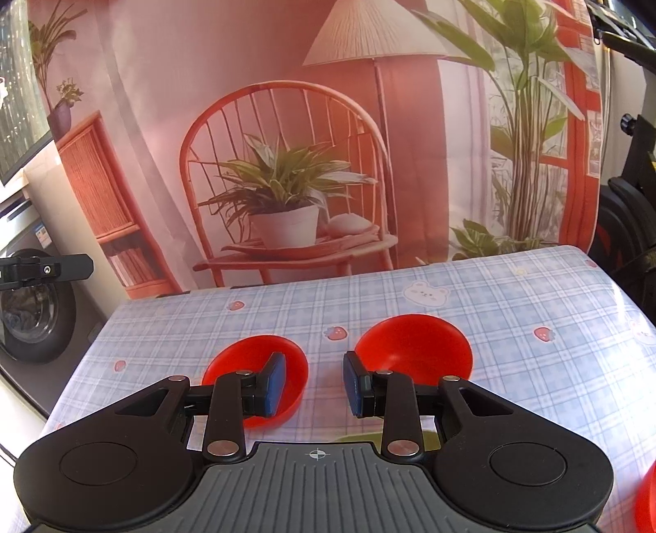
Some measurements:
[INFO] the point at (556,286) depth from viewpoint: 0.36 meters.
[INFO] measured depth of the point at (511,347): 0.31 meters.
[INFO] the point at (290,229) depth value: 0.63 meters.
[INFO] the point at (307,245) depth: 0.65 meters.
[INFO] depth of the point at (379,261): 0.67 meters.
